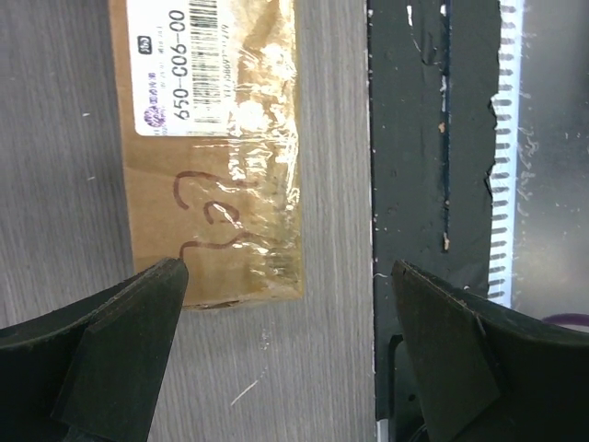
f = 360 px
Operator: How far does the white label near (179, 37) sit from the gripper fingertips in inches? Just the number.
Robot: 3.9
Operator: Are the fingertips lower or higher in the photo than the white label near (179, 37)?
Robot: lower
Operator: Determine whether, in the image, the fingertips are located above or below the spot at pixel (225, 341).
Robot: above
